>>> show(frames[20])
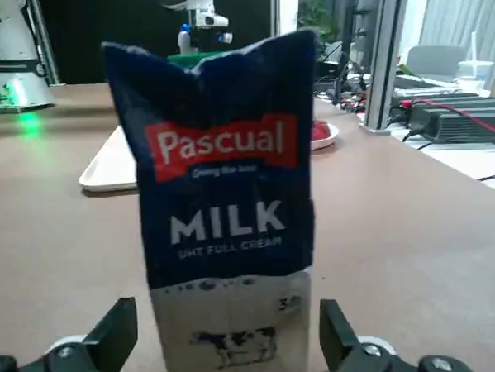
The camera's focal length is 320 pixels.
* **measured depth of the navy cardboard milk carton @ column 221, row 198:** 118 millimetres.
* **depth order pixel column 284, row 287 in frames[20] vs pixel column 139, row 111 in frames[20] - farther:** Pixel column 284, row 287 in frames[20].
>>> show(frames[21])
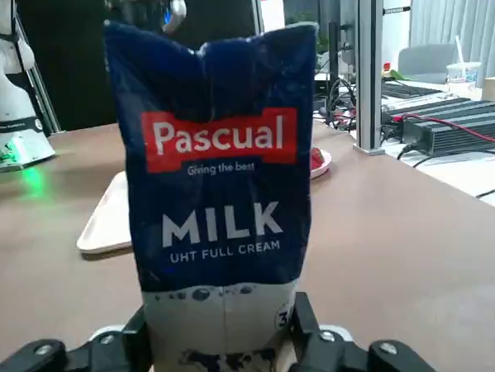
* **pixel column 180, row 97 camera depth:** 89 millimetres.
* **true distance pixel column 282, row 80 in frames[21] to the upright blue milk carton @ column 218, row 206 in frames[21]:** 42 millimetres.
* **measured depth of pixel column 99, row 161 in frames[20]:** 556 millimetres.
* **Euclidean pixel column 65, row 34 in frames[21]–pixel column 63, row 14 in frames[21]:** 81 millimetres.
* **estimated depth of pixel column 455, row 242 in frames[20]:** 333 millimetres.
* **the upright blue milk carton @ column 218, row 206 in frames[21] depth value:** 99 millimetres.
